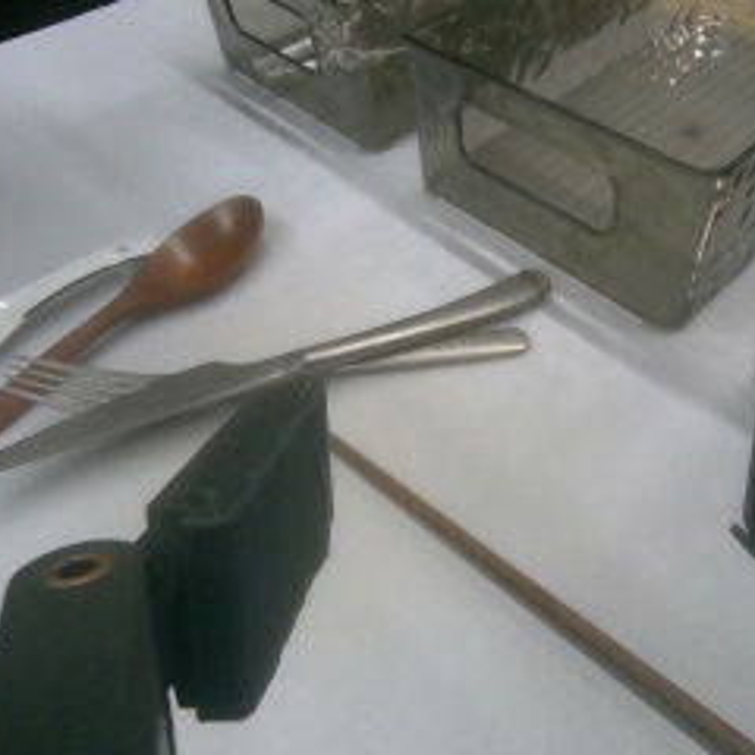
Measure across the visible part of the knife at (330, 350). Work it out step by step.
Actual size ≈ 20.8 cm
Opposite edges: (5, 446), (548, 287)
Size in the image = sqrt((548 - 5)^2 + (446 - 287)^2) = 566 px
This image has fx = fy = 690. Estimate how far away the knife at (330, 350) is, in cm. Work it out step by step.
Distance from the camera = focal length * actual size / size in the image = 690 * 20.8 / 566 = 25.4 cm
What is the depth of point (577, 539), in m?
0.223
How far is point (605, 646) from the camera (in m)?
0.200
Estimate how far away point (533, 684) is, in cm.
19.6
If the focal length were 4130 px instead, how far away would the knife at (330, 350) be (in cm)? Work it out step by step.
Distance from the camera = focal length * actual size / size in the image = 4130 * 20.8 / 566 = 151.8 cm
